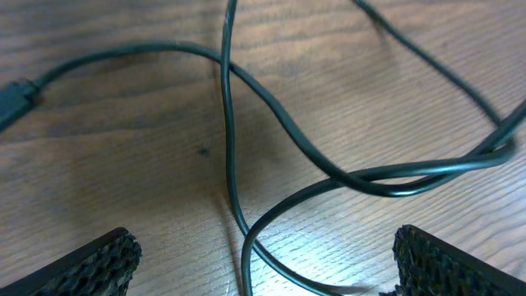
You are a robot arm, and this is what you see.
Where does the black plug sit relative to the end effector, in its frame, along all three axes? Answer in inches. left: 4.9; up: 1.5; forward: 2.4
